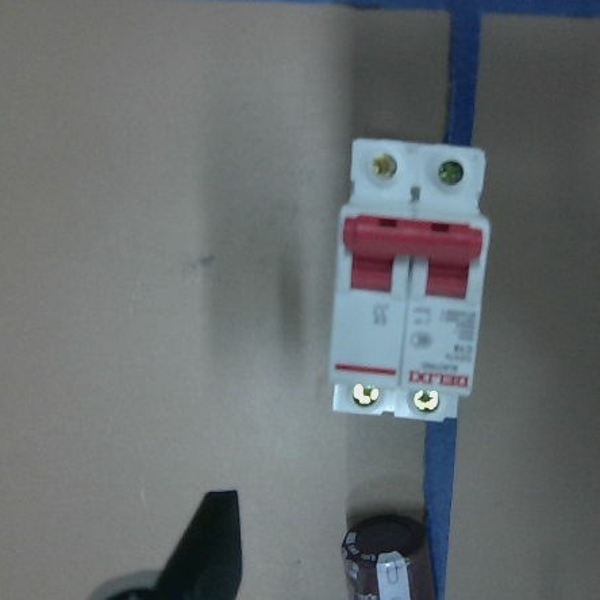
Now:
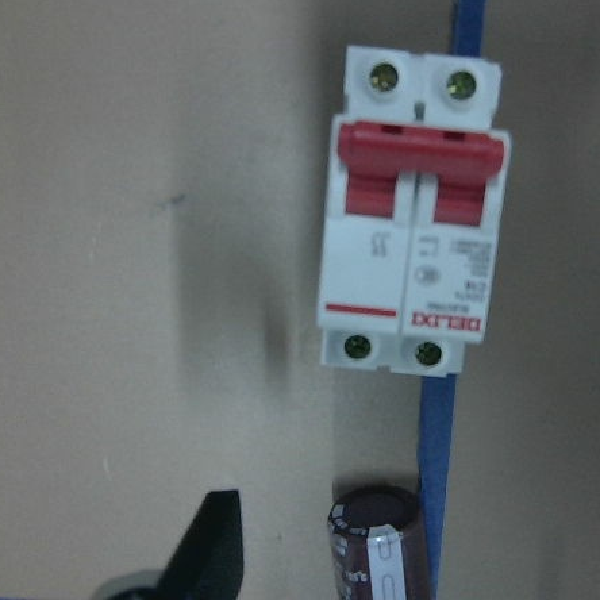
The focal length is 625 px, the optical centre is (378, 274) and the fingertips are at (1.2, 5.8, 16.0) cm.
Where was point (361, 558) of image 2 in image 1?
[372, 582]
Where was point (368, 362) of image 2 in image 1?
[374, 409]
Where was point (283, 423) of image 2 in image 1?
[301, 458]
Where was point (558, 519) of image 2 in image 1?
[557, 542]
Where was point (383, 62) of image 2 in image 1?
[383, 154]
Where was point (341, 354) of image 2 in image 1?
[350, 402]
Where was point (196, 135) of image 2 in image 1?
[223, 204]
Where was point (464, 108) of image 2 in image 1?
[453, 191]
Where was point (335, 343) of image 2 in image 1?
[345, 394]
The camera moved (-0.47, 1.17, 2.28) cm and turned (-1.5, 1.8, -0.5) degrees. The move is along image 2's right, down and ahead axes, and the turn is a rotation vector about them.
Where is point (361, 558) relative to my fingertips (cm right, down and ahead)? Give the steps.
In image 1: (372, 582)
Lens distortion: small, but the point shifts too little to triangulate reliably
Depth by eye: about 18.5 cm
Right of the camera = (x - centre x) * depth / focal length = (361 - 378) * 18.5 / 625 = -0.5 cm
Down from the camera = (y - centre y) * depth / focal length = (558 - 274) * 18.5 / 625 = 8.4 cm
Offset = (right, down, depth) - fingertips = (-0.5, 8.4, 18.5) - (1.2, 5.8, 16.0) = (-1.7, 2.6, 2.5) cm
If I closed now, would that point be between the fingertips? no
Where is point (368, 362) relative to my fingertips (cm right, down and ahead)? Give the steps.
In image 1: (374, 409)
Lens distortion: small
Corrected for the turn = (374, 409) rotated by (1.5, -1.8, 0.5) degrees = (353, 392)
Disparity in y = 392 - 362 = 30 px
Pixels from centre = 392 - 274 = 118 px
Depth = (focal length * move down - pixels from centre * move ahead) / disparity = (625 * 1.17 - 118 * 2.28) / 30 = (731.25 - 269.04) / 30 = 462.21 / 30 = 15.4 cm
Right of the camera = (x - centre x) * depth / focal length = (368 - 378) * 15.4 / 625 = -0.2 cm
Down from the camera = (y - centre y) * depth / focal length = (362 - 274) * 15.4 / 625 = 2.2 cm
Offset = (right, down, depth) - fingertips = (-0.2, 2.2, 15.4) - (1.2, 5.8, 16.0) = (-1.4, -3.6, -0.6) cm
If I closed now, would that point be between the fingertips? no
